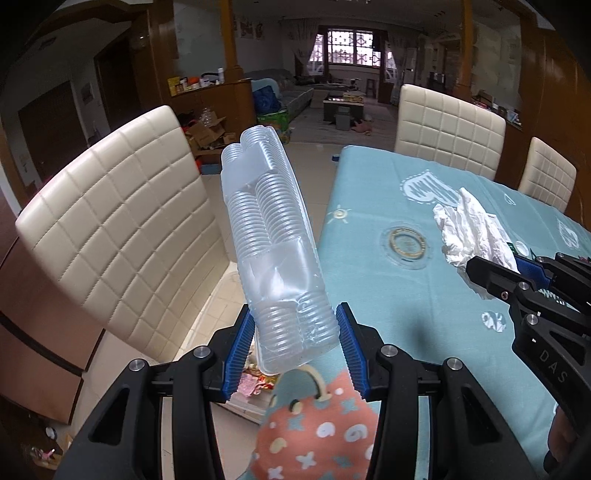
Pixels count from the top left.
- Edge to edge, how wide is the white container at (280, 272)?
A: 2.8 centimetres B: 6.6 centimetres C: 1.8 centimetres D: 4.3 centimetres
- D
- Where along the depth axis is the white container at (280, 272), counting from the camera?
A: 34.3 centimetres B: 16.4 centimetres C: 23.7 centimetres D: 11.4 centimetres
- D
